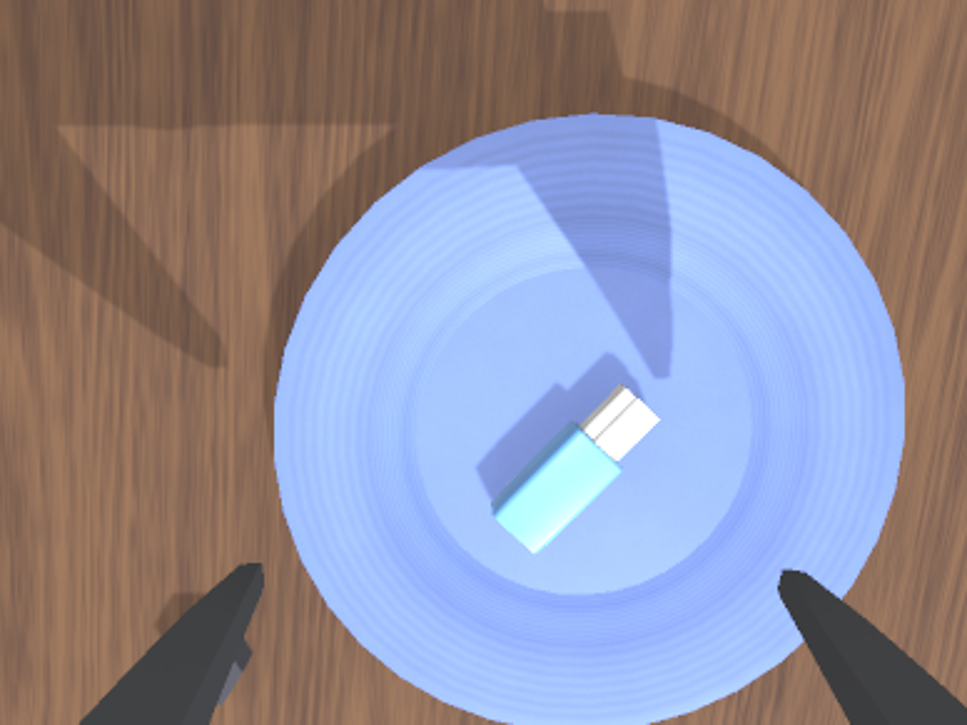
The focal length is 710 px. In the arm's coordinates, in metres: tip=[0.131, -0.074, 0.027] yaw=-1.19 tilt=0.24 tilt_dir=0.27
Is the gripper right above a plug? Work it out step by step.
Plug: at (571, 469)
Spot straight below the gripper: (510, 521)
Error right in the picture ≈ 0.015 m
Error up in the picture ≈ 0.013 m
Picture right, in the arm's axes = (cos(yaw), sin(yaw)) = (cos(-1.19), sin(-1.19)) = (0.372, -0.928)
Picture up, in the arm's axes = (-sin(yaw), cos(yaw)) = (0.928, 0.372)
Move = error right * picture right + error up * picture up = 0.015 * (0.372, -0.928) + 0.013 * (0.928, 0.372) = (0.018, -0.009) m
Target = tip + move = (0.131, -0.074) + (0.018, -0.009) = (0.149, -0.083) m
Length of the move = sqrt(0.018^2 + (-0.009)^2) = 0.02012 m
Lined up (within 0.02 m)? 0.02012 >= 0.02, so no
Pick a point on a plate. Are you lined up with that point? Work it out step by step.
Plate: at (534, 345)
Spot straight below the gripper: (510, 521)
Error right in the picture ≈ 0.006 m
Error up in the picture ≈ 0.043 m
Picture right, in the arm's axes = (cos(yaw), sin(yaw)) = (cos(-1.19), sin(-1.19)) = (0.372, -0.928)
Picture up, in the arm's axes = (-sin(yaw), cos(yaw)) = (0.928, 0.372)
Move = error right * picture right + error up * picture up = 0.006 * (0.372, -0.928) + 0.043 * (0.928, 0.372) = (0.042, 0.010) m
Target = tip + move = (0.131, -0.074) + (0.042, 0.010) = (0.173, -0.064) m
Length of the move = sqrt(0.042^2 + 0.010^2) = 0.043 m
Lined up (within 0.02 m)? 0.043 >= 0.02, so no
